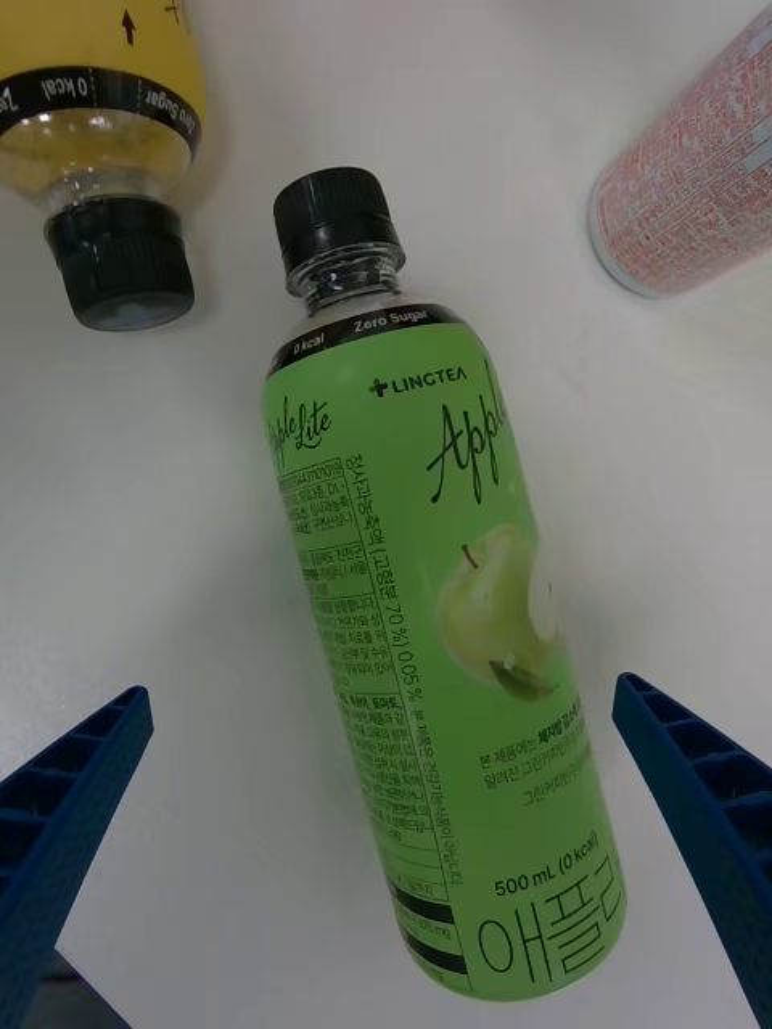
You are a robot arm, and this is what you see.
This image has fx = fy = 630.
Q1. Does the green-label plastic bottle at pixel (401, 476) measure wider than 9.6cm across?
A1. no

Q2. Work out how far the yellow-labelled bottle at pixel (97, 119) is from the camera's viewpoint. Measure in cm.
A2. 13.8

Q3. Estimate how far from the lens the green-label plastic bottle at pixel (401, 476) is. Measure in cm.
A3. 14.0

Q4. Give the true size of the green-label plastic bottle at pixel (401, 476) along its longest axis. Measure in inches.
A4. 8.0

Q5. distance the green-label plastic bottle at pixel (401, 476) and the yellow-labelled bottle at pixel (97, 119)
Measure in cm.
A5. 10.4

